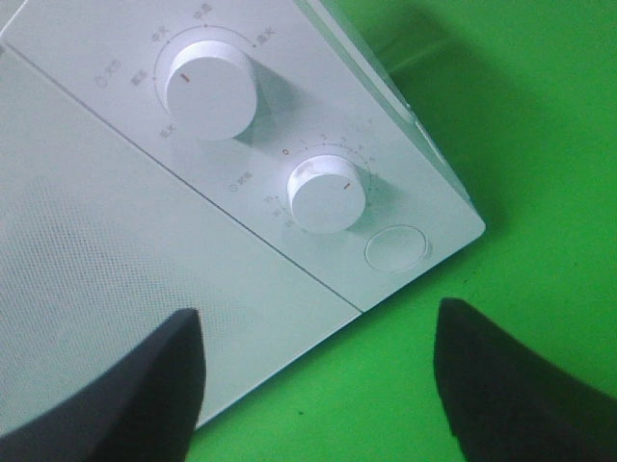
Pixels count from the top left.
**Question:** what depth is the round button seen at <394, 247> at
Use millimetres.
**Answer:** about 272 mm

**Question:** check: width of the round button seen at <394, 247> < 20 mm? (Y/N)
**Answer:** N

